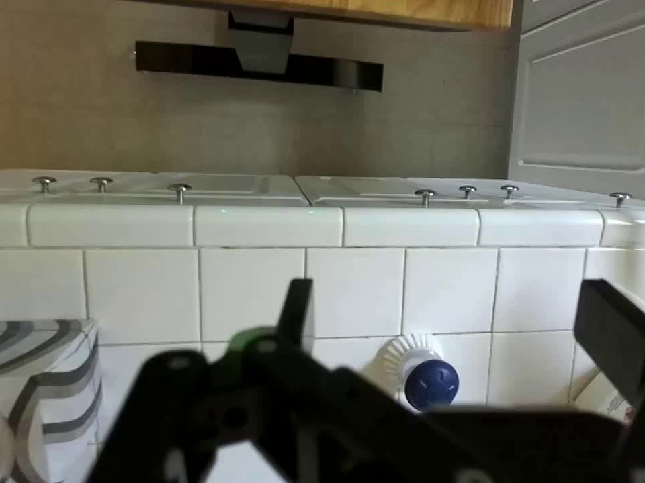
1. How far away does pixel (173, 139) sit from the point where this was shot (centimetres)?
121.2 centimetres from the camera.
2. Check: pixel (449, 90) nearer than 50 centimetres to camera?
Nope
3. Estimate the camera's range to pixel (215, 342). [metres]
Estimated at 0.563 metres.
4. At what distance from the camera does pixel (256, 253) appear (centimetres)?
Depth: 54.8 centimetres.
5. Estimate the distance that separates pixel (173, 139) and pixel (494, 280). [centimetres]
I'd say 89.8 centimetres.
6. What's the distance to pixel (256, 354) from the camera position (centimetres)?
About 11.3 centimetres from the camera.
